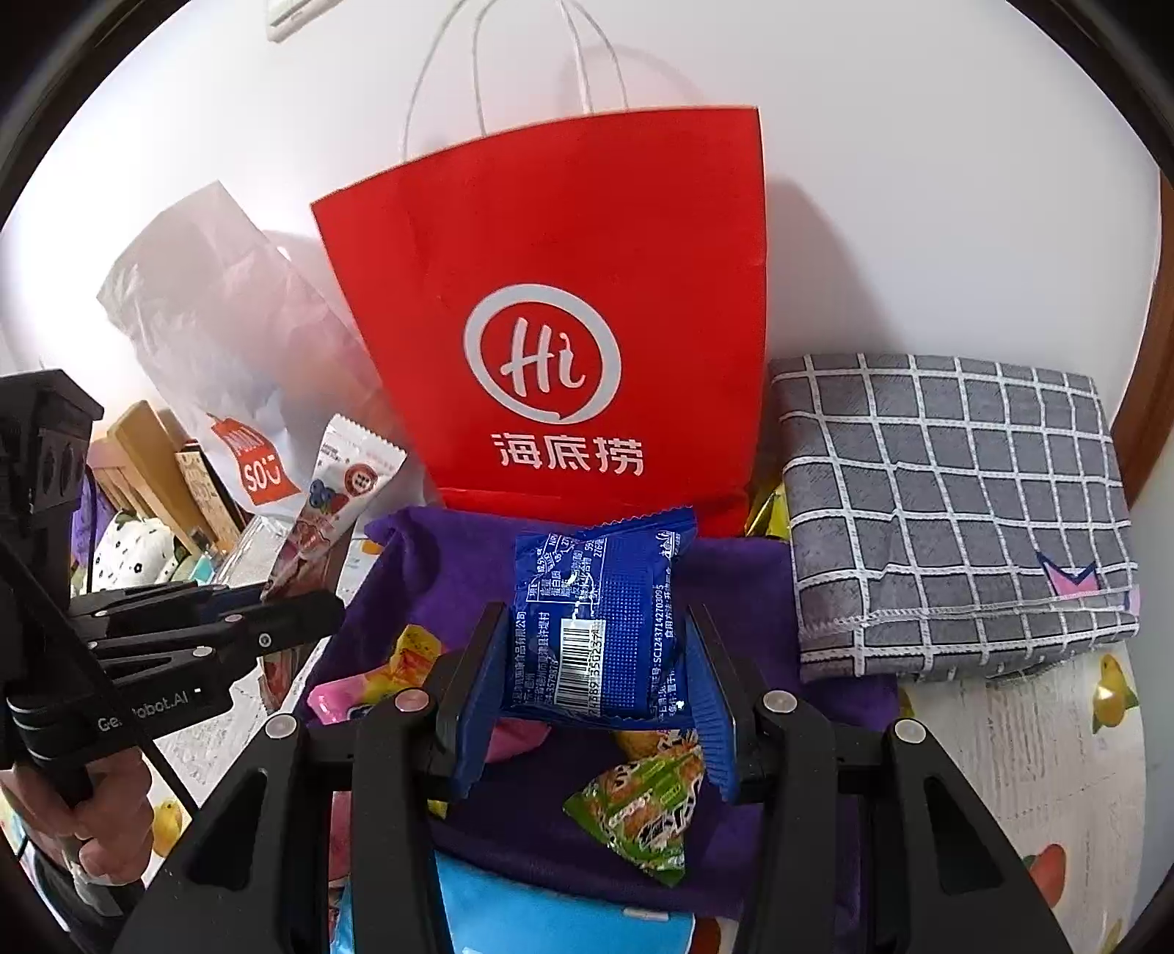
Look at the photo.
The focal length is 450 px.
**which is deeper the blue snack packet located at (596, 654) or the red paper bag
Return JSON.**
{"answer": "red paper bag"}

**which is deeper the grey checked cloth or the green packet located at (637, 806)
Return JSON.**
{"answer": "grey checked cloth"}

**Can the hand, opened 0.07 m, get around the blue snack packet located at (596, 654)? Return JSON.**
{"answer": true}

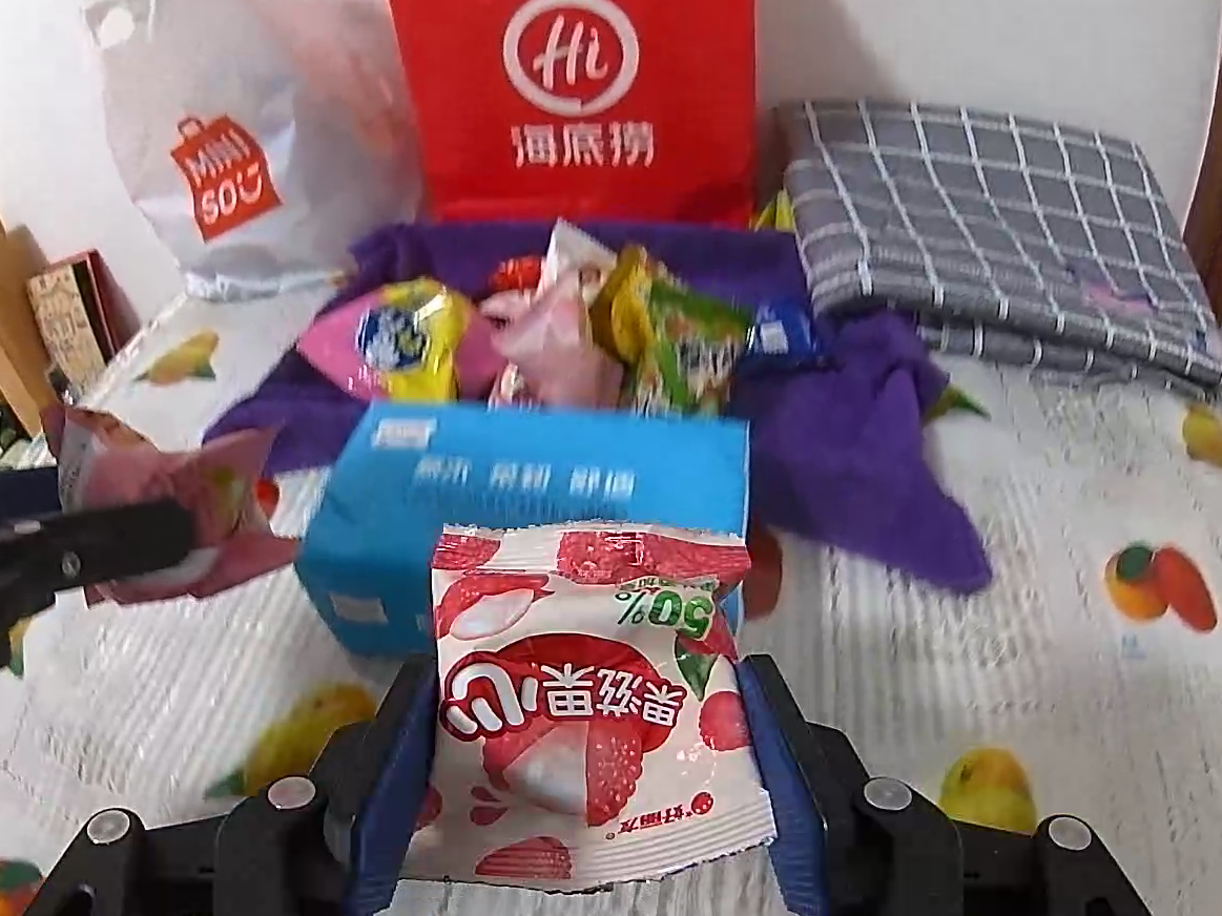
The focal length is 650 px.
**which is deeper the red bag located at (574, 26) or the lychee snack packet located at (591, 724)
Return JSON.**
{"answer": "red bag"}

**Can the hand, opened 0.03 m, get around the lychee snack packet located at (591, 724)? Return JSON.**
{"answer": false}

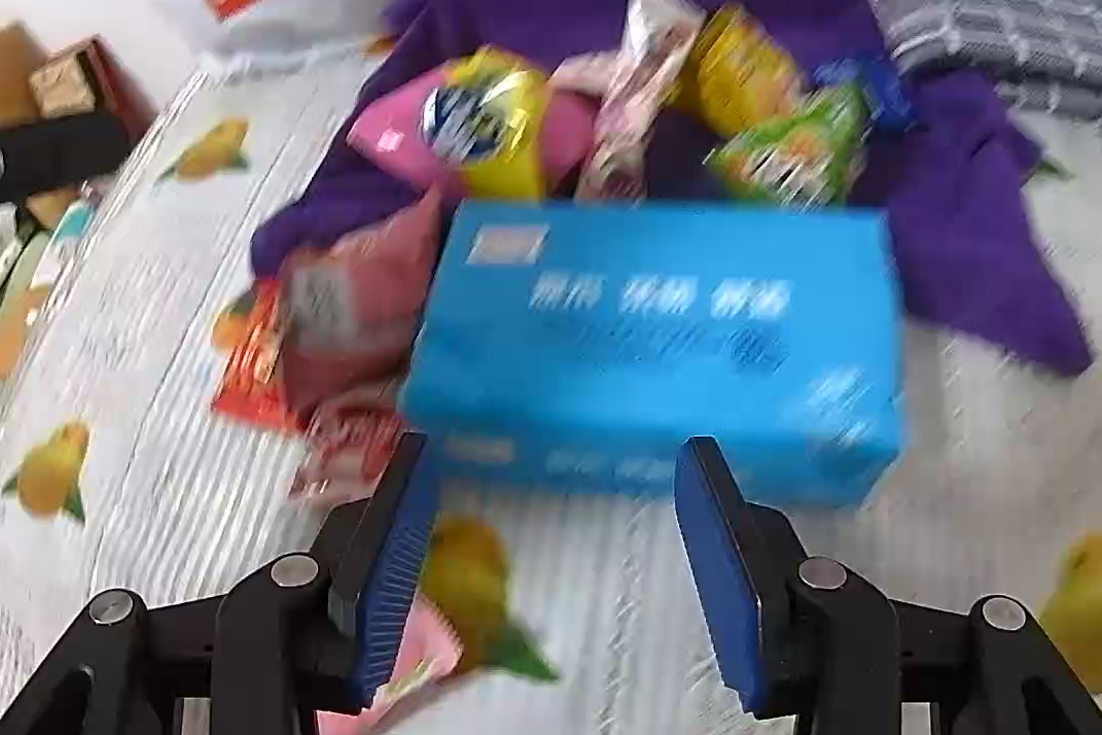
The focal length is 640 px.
**Can the hand, opened 0.2 m, get around the blue carton? Return JSON.**
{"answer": true}

